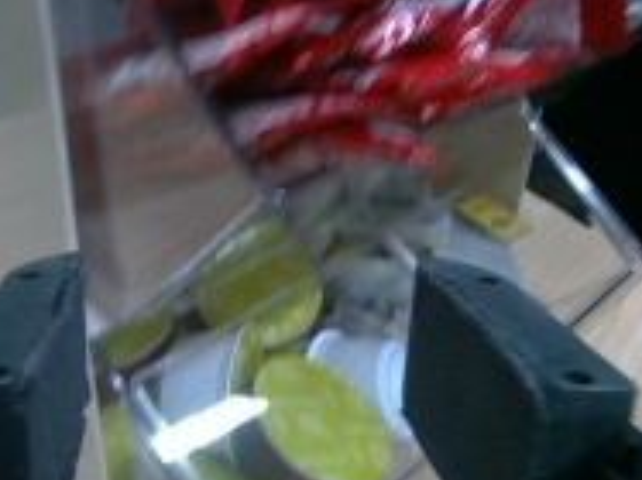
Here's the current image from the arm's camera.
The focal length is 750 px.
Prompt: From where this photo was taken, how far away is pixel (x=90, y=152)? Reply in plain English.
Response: Close to 17.6 cm.

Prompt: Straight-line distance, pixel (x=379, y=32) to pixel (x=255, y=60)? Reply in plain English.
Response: Just about 3.3 cm.

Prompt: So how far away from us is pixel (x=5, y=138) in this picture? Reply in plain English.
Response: Close to 18.6 cm.

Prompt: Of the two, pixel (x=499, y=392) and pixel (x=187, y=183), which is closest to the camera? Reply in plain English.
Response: Going with pixel (x=499, y=392).

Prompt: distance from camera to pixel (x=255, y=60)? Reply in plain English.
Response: Roughly 14.9 cm.

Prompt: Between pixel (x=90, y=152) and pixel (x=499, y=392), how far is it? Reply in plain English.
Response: About 12.6 cm apart.

